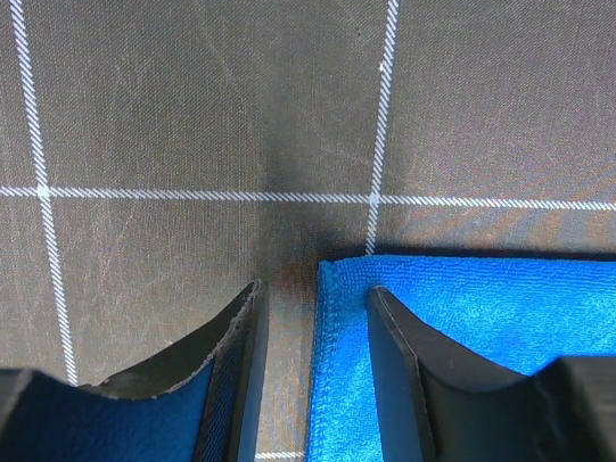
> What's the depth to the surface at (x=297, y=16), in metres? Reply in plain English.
Approximately 0.13m.
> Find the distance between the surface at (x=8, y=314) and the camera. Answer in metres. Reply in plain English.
0.15m, roughly.
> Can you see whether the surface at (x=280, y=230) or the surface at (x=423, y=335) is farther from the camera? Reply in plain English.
The surface at (x=280, y=230), I'd say.
